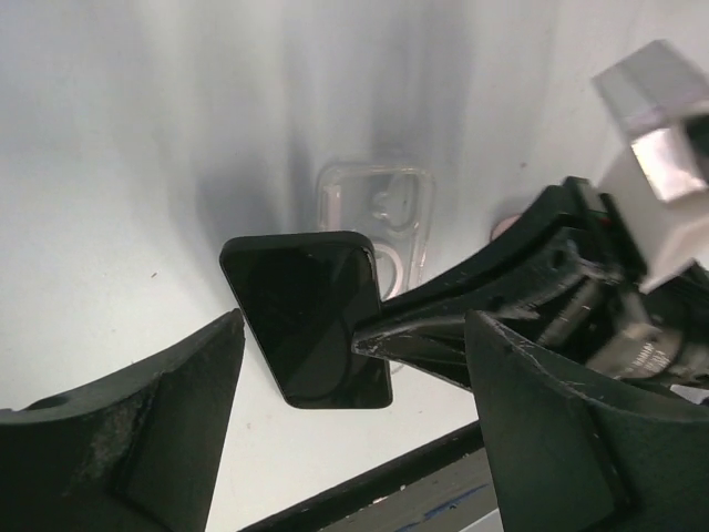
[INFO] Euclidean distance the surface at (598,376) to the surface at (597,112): 315 millimetres
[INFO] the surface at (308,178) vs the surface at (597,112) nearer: the surface at (308,178)
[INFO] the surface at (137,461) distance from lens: 78 millimetres
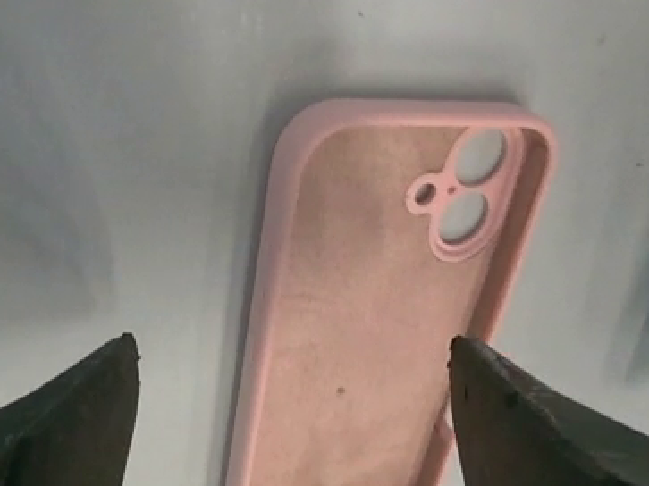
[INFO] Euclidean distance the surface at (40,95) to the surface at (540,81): 122 millimetres
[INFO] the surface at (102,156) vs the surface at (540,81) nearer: the surface at (102,156)
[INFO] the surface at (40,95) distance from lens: 129 millimetres
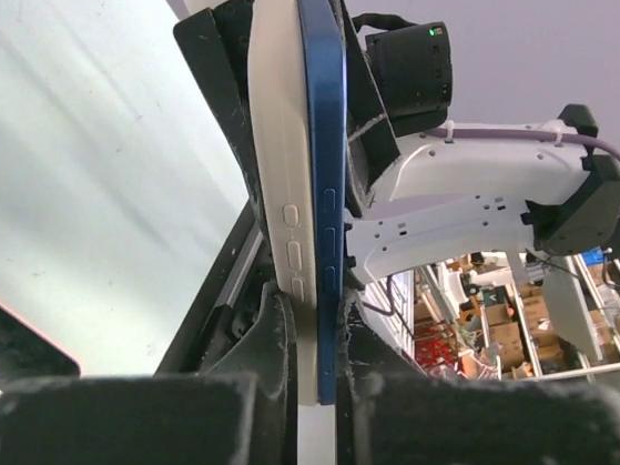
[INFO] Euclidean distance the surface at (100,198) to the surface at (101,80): 136 millimetres
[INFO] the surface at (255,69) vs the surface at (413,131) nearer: the surface at (255,69)
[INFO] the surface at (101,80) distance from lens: 459 millimetres
